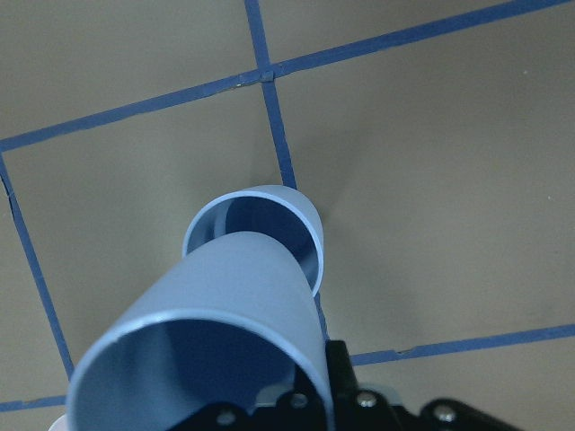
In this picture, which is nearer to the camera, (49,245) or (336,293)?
(336,293)

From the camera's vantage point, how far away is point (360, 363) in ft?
1.134

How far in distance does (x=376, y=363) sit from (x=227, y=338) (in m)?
0.187

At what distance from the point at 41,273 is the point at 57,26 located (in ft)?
0.689

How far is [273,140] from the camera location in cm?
32.1

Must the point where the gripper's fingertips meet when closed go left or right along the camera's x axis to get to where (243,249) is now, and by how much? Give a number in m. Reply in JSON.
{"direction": "left", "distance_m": 0.031}

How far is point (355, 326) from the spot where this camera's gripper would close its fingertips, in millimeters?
188

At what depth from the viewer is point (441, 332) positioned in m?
0.331

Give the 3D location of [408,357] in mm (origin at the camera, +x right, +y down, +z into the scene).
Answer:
(96, 116, 339)

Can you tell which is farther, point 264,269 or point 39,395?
point 39,395

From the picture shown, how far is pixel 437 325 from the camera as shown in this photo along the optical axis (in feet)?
1.084

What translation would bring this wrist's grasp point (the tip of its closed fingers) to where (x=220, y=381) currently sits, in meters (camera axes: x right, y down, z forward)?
(-0.042, 0.016, 0.026)

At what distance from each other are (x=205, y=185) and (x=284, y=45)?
123 millimetres

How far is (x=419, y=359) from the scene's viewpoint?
0.338 meters

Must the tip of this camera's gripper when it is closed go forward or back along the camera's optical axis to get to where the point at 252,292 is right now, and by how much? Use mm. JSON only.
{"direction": "back", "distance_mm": 24}

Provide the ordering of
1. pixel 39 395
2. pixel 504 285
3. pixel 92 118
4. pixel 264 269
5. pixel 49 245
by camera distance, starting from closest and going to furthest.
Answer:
pixel 264 269, pixel 504 285, pixel 92 118, pixel 49 245, pixel 39 395

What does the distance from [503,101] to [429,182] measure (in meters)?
0.074

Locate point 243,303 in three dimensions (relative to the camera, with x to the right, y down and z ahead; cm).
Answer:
(-1.4, 2.7, 12.7)

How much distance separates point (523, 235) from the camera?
1.011ft

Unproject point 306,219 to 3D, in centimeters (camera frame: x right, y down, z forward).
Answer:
(1.1, 0.2, 25.5)

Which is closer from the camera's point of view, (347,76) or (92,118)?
(347,76)

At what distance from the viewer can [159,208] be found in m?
0.345

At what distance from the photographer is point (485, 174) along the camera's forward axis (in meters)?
0.304

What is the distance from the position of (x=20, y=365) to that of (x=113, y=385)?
328mm

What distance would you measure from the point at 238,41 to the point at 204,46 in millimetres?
27

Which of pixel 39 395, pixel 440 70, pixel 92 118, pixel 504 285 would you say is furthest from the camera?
pixel 39 395

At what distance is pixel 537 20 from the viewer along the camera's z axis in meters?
0.280
